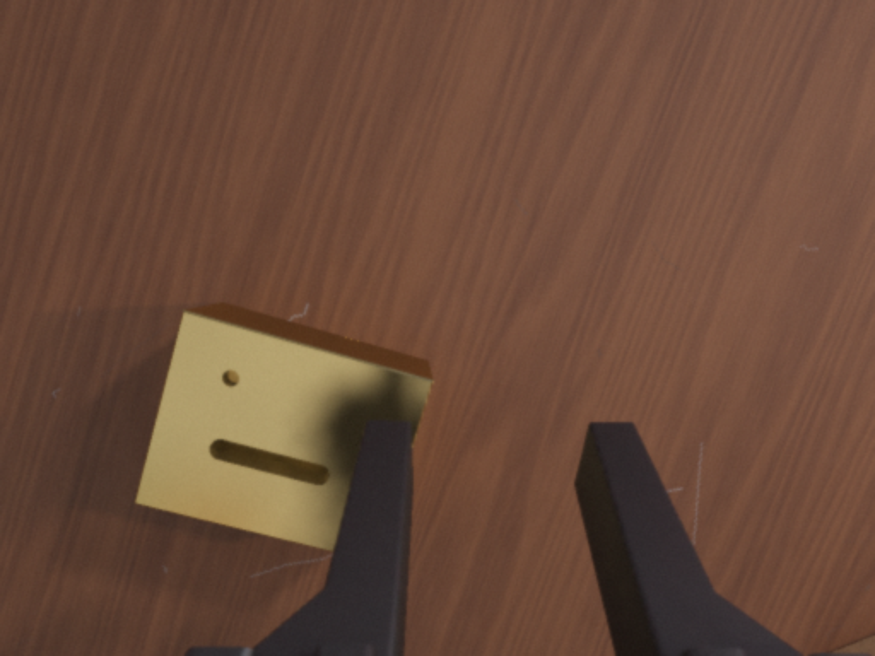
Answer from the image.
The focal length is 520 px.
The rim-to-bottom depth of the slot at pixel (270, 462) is 0.8 cm.
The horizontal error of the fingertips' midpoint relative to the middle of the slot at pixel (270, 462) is 5.1 cm.
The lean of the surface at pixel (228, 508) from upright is 90°.
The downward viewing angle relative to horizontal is 82°.
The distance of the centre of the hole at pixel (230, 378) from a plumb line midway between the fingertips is 5.9 cm.
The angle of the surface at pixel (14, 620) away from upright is 90°.
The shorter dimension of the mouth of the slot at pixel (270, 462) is 0.5 cm.
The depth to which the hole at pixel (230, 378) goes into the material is 0.4 cm.
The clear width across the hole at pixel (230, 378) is 0.4 cm.
